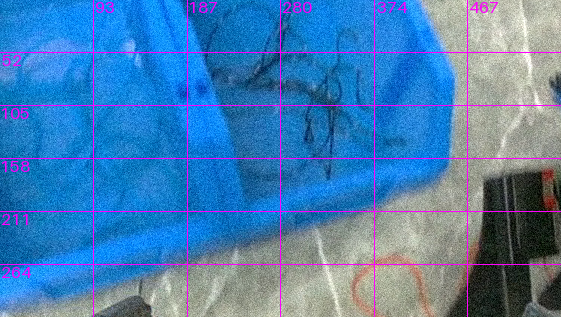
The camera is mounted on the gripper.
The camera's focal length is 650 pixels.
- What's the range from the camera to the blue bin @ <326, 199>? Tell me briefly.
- Measured from the camera, the blue bin @ <326, 199> is 0.414m away.
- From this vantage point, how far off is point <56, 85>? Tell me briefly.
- Point <56, 85> appears at a camera distance of 0.489m.
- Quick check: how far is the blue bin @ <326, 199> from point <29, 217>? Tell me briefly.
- The actual distance between the blue bin @ <326, 199> and point <29, 217> is close to 0.197m.
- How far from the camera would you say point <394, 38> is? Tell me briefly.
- The distance from the camera to point <394, 38> is 0.442m.
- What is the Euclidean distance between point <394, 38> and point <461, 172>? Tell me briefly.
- Measured in 3D, the distance from point <394, 38> to point <461, 172> is 0.121m.
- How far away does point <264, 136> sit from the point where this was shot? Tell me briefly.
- From the lens, point <264, 136> is about 0.487m away.
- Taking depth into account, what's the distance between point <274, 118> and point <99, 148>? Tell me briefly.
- Going straight from point <274, 118> to point <99, 148> covers 0.125m.
